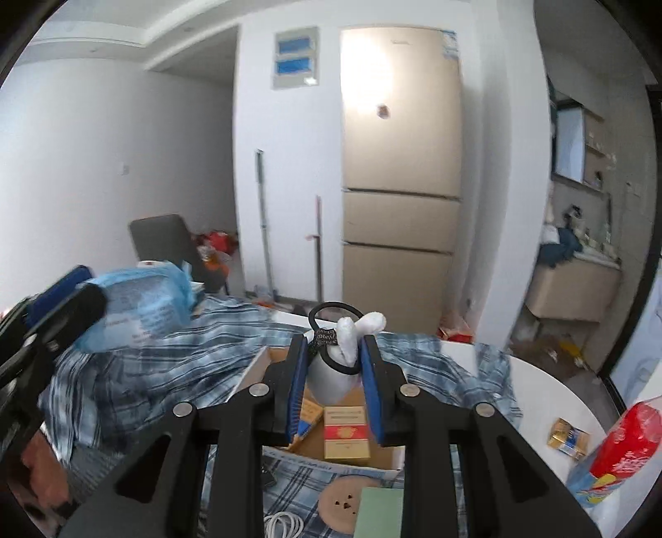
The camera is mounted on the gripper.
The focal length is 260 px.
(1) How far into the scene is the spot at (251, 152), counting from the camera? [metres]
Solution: 1.602
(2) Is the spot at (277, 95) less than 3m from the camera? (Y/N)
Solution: Y
